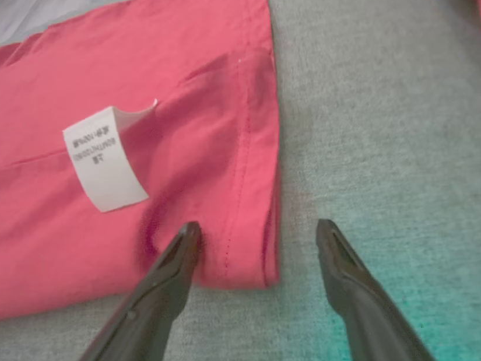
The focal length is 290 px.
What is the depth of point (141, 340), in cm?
6.5
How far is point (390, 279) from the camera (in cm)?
9.5
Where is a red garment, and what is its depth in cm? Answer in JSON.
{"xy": [3, 248], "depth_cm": 13.0}
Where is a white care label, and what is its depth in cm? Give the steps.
Pixel: (111, 186)
Opposite edges: (106, 108), (135, 202)
Size in the image = sqrt((135 - 106)^2 + (202 - 108)^2) = 98 px
Actual size: about 3.5 cm
Depth = focal length * actual size / size in the image = 290 * 3.5 / 98 = 10.4 cm
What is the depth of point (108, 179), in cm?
10.4
